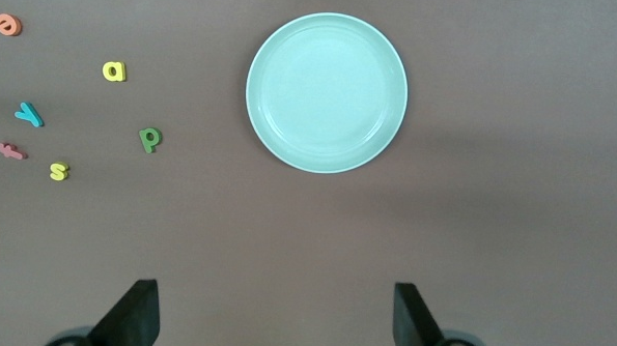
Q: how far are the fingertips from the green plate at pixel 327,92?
about 374 millimetres
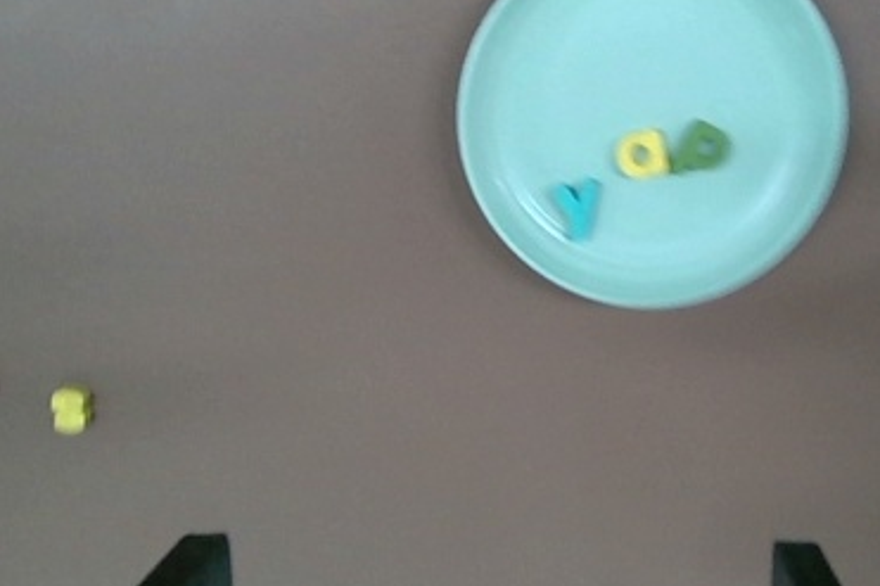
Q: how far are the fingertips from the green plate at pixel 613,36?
about 358 millimetres
